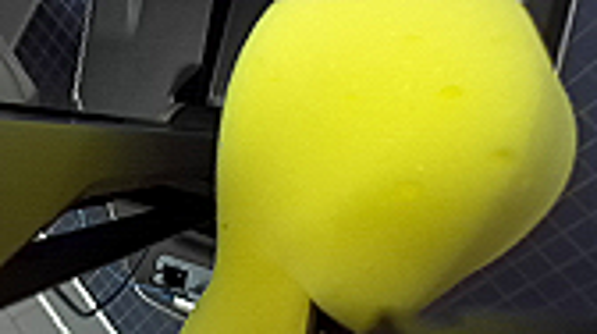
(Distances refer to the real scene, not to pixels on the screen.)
The distance separating the point at 186,40 and the point at 147,90 is roughly 0.095 metres.
The point at 147,90 is at a depth of 0.462 metres.
distance from the point at 190,83 to the point at 175,65 is roughly 0.043 metres
The z-distance from the camera to the point at 179,62 is 0.446 metres.
The camera is separated from the point at 186,40 by 0.445 metres.
